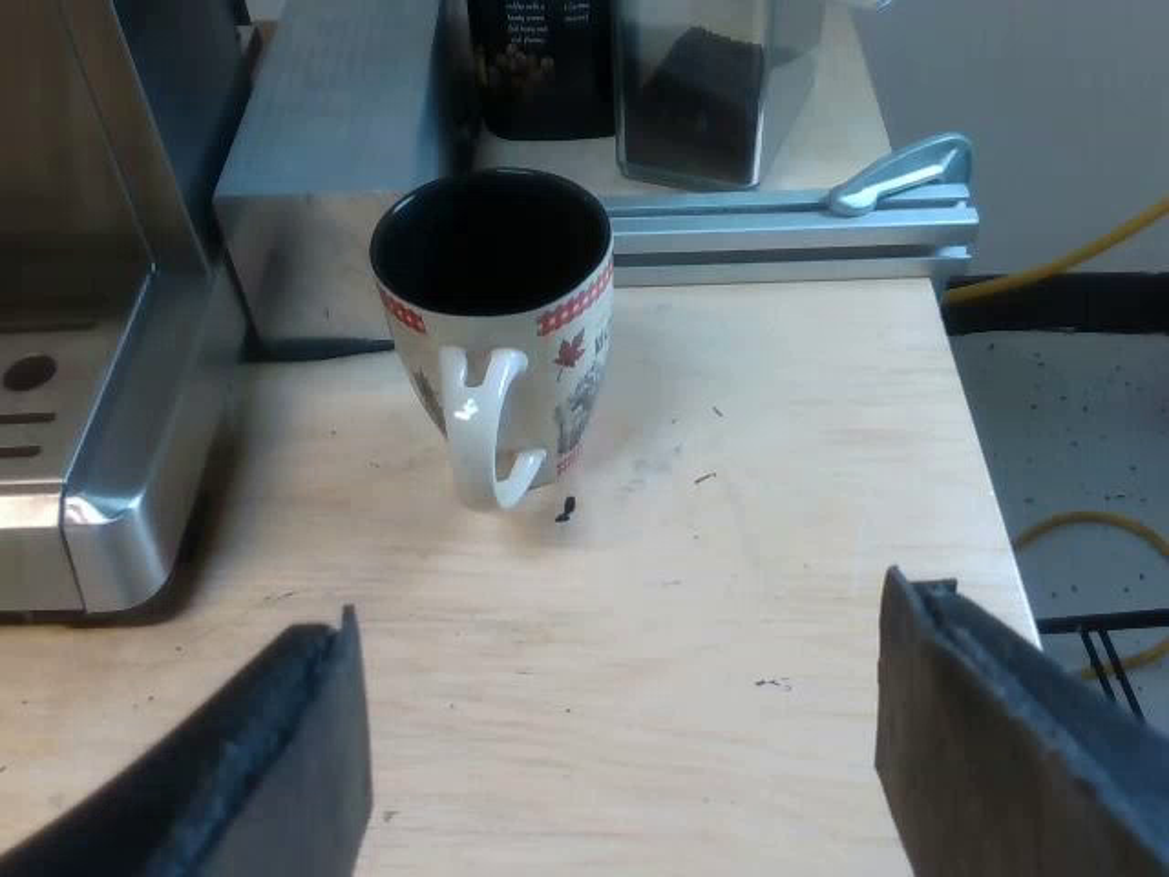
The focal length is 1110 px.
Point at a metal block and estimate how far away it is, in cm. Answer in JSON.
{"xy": [340, 128], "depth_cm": 45.8}
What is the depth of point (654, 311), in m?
0.511
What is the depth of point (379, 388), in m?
0.483
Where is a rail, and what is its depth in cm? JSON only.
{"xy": [788, 220], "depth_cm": 50.0}
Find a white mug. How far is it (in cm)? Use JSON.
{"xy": [495, 320], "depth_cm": 34.5}
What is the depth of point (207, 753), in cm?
8.2
